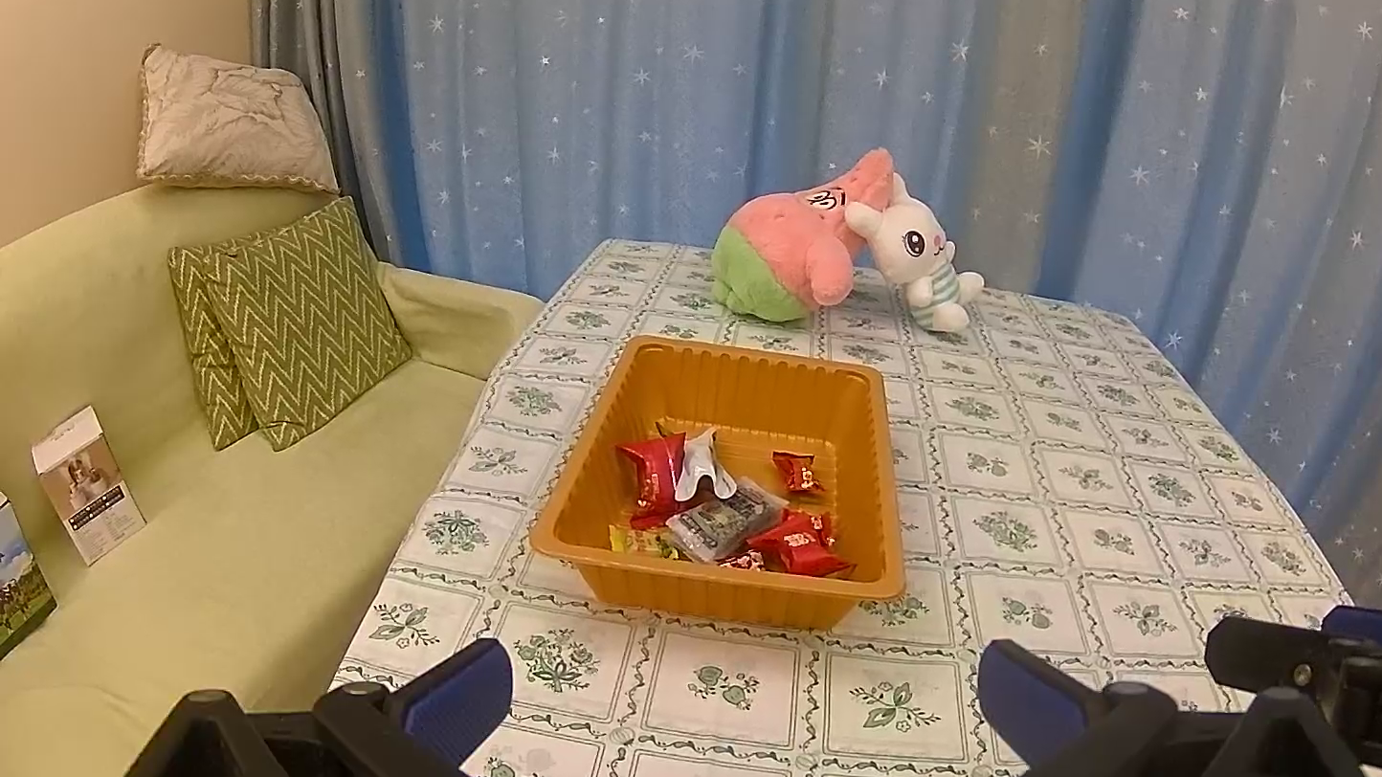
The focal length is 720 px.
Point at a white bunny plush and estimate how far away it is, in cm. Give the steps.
Location: (911, 249)
Opposite edges: (883, 210), (968, 325)
Apparent size = √((968 − 883)² + (325 − 210)²) = 143 px
Real size ≈ 16.2 cm
Depth = focal length × real size / apparent size = 720 × 16.2 / 143 = 81.6 cm
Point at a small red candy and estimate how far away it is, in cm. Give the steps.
Location: (657, 460)
Opposite edges: (650, 439), (665, 520)
Apparent size = √((665 − 650)² + (520 − 439)²) = 82 px
Real size ≈ 5.9 cm
Depth = focal length × real size / apparent size = 720 × 5.9 / 82 = 51.8 cm
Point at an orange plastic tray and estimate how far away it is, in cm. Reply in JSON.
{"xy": [763, 400], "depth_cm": 60.5}
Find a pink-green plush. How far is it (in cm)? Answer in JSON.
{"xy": [784, 253], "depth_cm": 72.7}
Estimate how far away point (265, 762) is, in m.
0.066
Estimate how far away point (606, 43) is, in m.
1.019
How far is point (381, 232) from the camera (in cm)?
133.9
